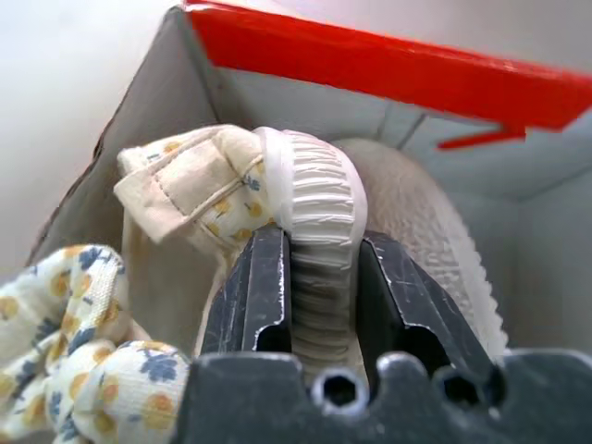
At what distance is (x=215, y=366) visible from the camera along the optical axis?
0.050 meters

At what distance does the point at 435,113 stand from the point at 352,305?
0.258 feet

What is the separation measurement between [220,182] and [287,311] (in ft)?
0.154

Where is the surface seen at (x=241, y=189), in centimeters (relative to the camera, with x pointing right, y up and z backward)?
(-1.3, 0.8, -9.6)

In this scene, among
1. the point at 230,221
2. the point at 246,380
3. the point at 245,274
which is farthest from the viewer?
the point at 230,221

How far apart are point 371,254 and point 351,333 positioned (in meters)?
0.023

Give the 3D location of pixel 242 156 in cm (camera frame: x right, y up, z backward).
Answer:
(-1.3, 1.7, -9.4)

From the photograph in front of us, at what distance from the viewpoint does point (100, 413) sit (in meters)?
0.065

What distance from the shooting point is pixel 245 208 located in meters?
0.096

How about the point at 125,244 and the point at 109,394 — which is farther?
the point at 125,244

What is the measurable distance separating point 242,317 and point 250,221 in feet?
0.130

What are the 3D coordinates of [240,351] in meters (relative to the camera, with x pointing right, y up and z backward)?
(-0.008, -0.020, -0.055)

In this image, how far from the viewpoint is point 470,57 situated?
0.348ft

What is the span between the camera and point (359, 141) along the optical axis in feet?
0.459

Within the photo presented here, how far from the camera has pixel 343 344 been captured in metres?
0.088

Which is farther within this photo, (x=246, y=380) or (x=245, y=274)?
(x=245, y=274)

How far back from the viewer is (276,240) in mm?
80

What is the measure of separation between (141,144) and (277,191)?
0.209 ft

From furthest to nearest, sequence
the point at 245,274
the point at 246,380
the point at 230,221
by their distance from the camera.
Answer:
the point at 230,221 > the point at 245,274 > the point at 246,380

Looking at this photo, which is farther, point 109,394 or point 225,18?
point 225,18

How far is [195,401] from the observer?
4.6 cm

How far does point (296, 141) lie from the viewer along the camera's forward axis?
9.5 centimetres
